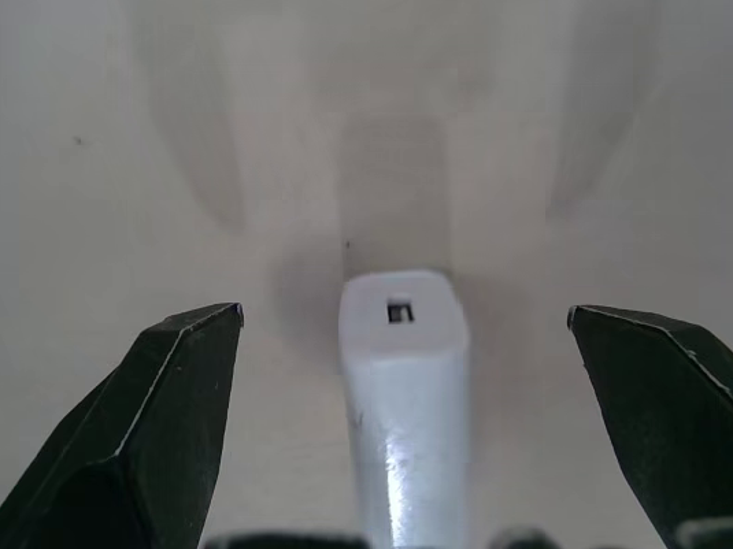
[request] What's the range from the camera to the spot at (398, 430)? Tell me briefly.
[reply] The camera is 3.9 inches from the spot at (398, 430).
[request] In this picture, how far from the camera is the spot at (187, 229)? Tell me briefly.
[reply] Close to 4.8 inches.
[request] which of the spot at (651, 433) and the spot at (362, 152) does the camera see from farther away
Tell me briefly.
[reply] The spot at (362, 152).
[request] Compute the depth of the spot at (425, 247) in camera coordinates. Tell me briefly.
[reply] Its depth is about 4.8 inches.
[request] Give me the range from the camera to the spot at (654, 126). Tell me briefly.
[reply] 4.5 inches, roughly.
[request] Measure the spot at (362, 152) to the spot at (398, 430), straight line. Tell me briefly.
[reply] About 2.2 inches.
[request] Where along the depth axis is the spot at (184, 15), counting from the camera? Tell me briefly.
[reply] 4.1 inches.
